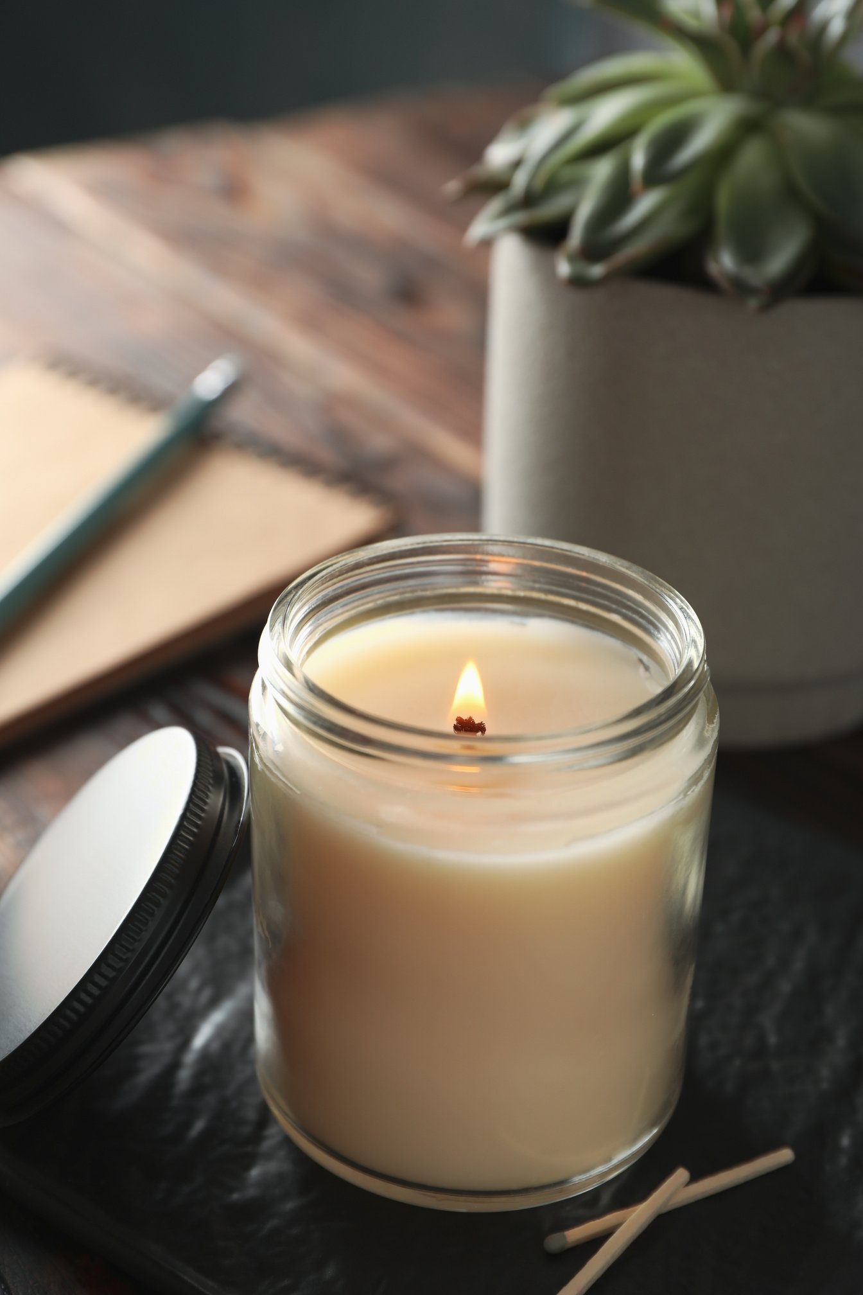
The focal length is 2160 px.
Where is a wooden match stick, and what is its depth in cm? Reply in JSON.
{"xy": [679, 1198], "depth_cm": 33.7}
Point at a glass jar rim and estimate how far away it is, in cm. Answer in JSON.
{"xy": [476, 552], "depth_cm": 35.7}
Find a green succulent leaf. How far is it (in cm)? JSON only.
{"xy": [592, 128], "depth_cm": 42.0}
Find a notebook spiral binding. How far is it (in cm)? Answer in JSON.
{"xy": [212, 429], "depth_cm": 56.4}
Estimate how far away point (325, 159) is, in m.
0.75
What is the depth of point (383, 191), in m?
0.72
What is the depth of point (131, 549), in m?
0.50
